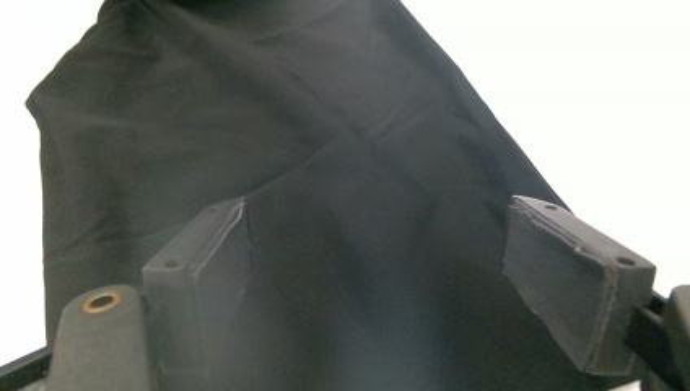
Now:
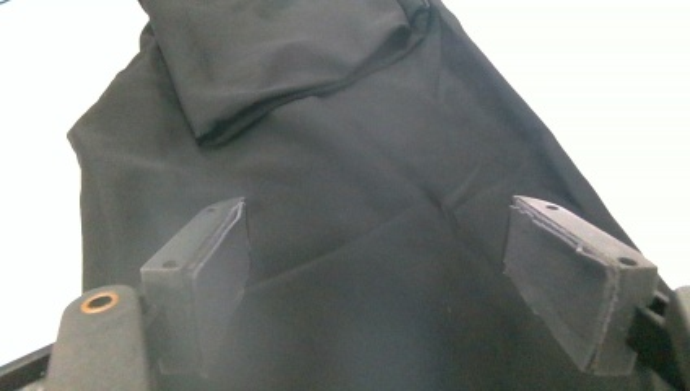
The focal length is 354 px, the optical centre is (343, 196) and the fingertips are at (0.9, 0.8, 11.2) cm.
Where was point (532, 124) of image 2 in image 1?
[444, 62]
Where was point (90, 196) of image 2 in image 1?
[50, 156]
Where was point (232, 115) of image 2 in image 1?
[184, 73]
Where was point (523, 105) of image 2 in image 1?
[436, 47]
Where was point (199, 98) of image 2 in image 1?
[160, 58]
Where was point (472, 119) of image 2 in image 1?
[395, 65]
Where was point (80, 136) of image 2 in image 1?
[39, 102]
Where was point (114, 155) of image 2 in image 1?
[72, 117]
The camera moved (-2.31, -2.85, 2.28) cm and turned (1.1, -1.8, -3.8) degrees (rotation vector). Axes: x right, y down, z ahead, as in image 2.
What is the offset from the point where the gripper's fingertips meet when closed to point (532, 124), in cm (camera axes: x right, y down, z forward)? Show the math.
Match in image 1: (444, 62)
Lens distortion: small
Without the rotation = (444, 62) rotated by (-1.1, 1.8, 3.8) degrees = (464, 76)
Parallax in x = 464 - 532 = -68 px
Pixels from centre = 464 - 343 = 121 px
Depth = (focal length × move right - pixels from centre × move ahead) / parallax = (354 × (-2.31) - 121 × 2.28) / (-68) = (-817.74 - 275.88) / (-68) = -1093.62 / (-68) = 16.1 cm
Right of the camera = (x - centre x) × depth / focal length = (532 - 343) × 16.1 / 354 = 8.6 cm
Down from the camera = (y - centre y) × depth / focal length = (124 - 196) × 16.1 / 354 = -3.3 cm
From the fingertips = (right, down, depth) - fingertips = (8.6, -3.3, 16.1) - (0.9, 0.8, 11.2) = (7.7, -4.1, 4.9) cm
If I closed now, would that point be between the fingertips? no
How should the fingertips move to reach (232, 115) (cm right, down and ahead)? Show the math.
Match in image 1: (184, 73)
Lens distortion: small
Without the rotation = (184, 73) rotated by (-1.1, 1.8, 3.8) degrees = (206, 72)
Parallax in y = 72 - 115 = -43 px
Pixels from centre = 72 - 196 = -124 px
Depth = (focal length × move down - pixels from centre × move ahead) / parallax = (354 × (-2.85) - (-124) × 2.28) / (-43) = (-1008.9 - (-282.72)) / (-43) = -726.18 / (-43) = 16.9 cm
Right of the camera = (x - centre x) × depth / focal length = (232 - 343) × 16.9 / 354 = -5.3 cm
Down from the camera = (y - centre y) × depth / focal length = (115 - 196) × 16.9 / 354 = -3.9 cm
From the fingertips = (right, down, depth) - fingertips = (-5.3, -3.9, 16.9) - (0.9, 0.8, 11.2) = (-6.2, -4.7, 5.7) cm
If I closed now, would that point be between the fingertips? no
